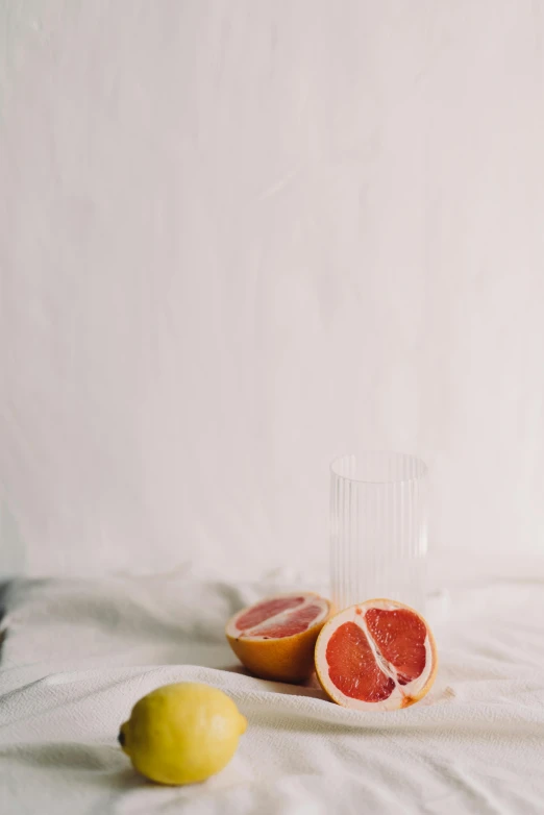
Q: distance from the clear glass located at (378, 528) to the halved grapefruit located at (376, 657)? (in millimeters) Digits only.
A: 116
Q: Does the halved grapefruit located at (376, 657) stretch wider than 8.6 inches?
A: No
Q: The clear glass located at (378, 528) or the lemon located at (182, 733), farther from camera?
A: clear glass
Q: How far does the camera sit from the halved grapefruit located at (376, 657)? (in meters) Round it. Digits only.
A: 1.02
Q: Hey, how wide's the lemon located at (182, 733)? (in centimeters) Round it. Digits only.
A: 7
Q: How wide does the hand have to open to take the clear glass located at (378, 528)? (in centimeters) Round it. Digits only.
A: 8
